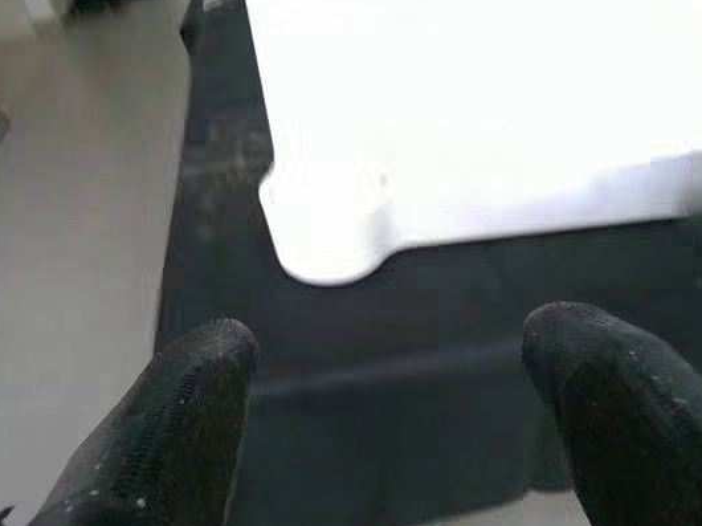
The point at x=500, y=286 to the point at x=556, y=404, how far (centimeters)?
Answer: ~13.0 centimeters
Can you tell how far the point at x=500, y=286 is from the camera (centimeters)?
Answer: ~21.4 centimeters
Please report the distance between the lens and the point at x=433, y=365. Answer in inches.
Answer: ~7.5 inches
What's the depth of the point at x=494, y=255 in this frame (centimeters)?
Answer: ~22.9 centimeters
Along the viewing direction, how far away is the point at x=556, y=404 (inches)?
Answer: ~3.4 inches
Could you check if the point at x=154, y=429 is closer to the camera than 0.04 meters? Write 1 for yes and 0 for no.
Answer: 0
